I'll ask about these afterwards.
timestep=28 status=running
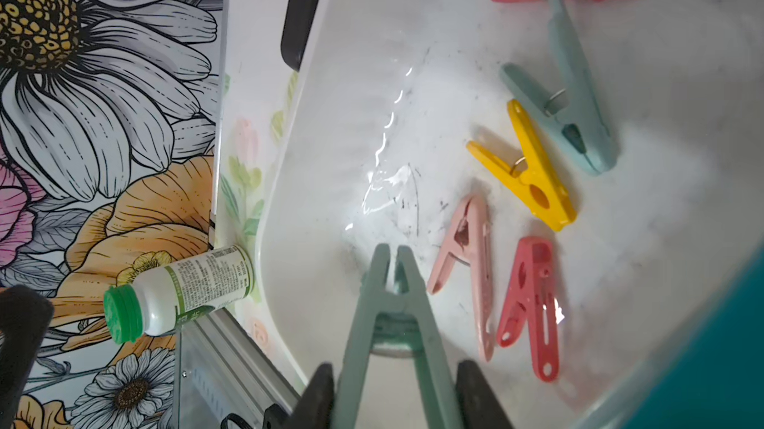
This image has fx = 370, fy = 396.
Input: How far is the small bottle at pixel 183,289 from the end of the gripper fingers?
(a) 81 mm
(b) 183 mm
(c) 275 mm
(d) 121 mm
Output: (c)
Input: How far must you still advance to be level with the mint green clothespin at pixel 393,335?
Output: 9 mm
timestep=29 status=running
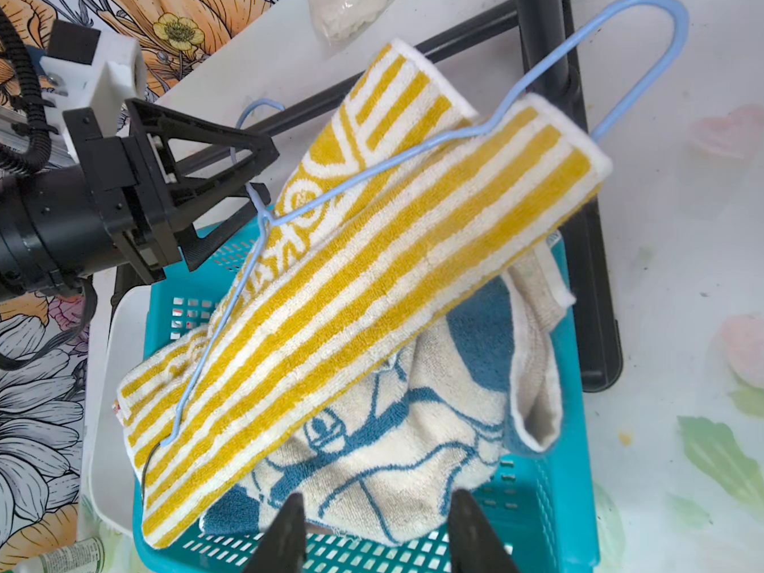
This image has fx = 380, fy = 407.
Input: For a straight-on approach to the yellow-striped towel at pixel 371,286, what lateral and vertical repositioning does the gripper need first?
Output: left: 4 mm, then up: 6 mm
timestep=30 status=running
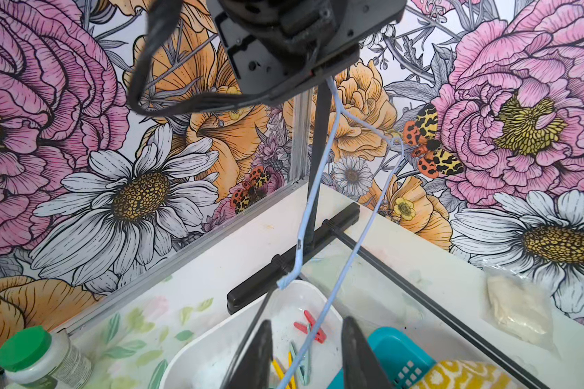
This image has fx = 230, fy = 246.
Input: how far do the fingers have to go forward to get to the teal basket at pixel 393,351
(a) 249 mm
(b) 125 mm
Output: (b)
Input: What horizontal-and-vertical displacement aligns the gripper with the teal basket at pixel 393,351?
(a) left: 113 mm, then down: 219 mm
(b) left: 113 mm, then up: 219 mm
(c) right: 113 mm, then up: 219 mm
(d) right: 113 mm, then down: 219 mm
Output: (d)
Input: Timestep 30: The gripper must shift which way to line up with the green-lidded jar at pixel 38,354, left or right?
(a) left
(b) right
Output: (a)
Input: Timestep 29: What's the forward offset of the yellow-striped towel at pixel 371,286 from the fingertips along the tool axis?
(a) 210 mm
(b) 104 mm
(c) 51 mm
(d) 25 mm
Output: (b)
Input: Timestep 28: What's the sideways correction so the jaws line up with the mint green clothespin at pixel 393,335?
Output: left: 1 mm
